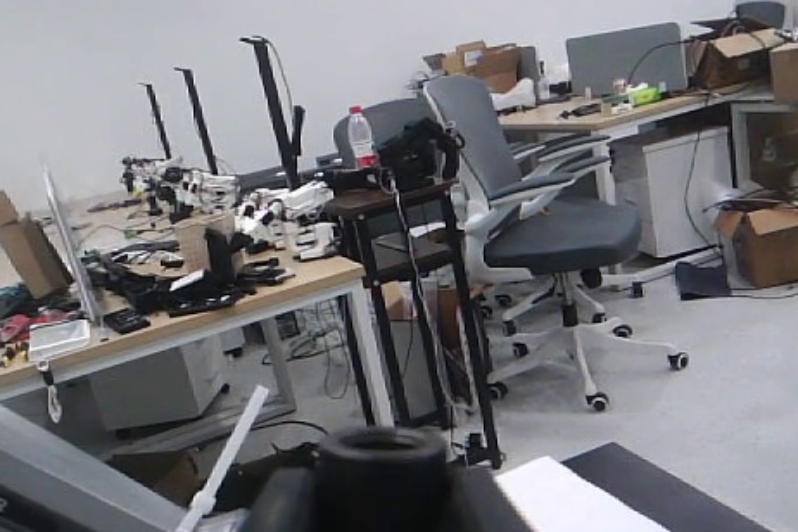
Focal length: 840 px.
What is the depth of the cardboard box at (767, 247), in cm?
329.4
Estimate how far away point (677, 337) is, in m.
3.04
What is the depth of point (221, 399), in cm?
343.0
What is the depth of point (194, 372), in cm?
323.5
